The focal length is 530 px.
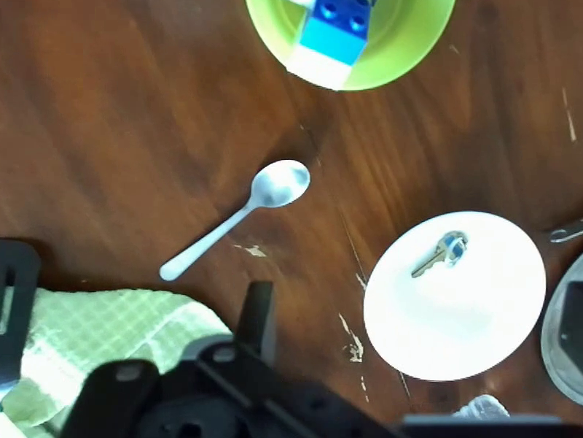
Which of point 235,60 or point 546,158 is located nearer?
point 235,60

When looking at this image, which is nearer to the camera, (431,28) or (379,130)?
(431,28)

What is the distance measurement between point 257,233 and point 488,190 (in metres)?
0.174

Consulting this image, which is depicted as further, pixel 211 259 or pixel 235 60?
pixel 211 259

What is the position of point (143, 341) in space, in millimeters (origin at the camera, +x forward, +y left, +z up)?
(382, 105, -87)

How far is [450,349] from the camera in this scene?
41.2cm

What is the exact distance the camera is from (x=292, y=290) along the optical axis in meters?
0.405

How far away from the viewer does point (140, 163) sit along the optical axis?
1.203 ft

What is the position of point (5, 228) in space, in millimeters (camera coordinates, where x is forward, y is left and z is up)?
(374, 193, -7)

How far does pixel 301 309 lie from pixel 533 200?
0.195 meters

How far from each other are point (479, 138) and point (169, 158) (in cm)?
21.8

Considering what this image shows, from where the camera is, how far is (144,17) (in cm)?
33.9

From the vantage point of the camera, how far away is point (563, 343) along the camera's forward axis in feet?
0.509

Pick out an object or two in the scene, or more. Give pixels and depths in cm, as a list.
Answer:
- crowded yellow bowl [415, 39]: 32.3 cm
- blue block [343, 8]: 28.1 cm
- thin keys [448, 250]: 38.9 cm
- plain white bowl [454, 331]: 41.4 cm
- table [69, 156]: 36.2 cm

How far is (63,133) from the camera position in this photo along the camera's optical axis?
0.357 meters

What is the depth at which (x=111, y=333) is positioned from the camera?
1.240 feet

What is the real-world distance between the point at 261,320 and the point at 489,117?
0.301 metres

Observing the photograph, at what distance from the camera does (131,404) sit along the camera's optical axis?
0.322 feet
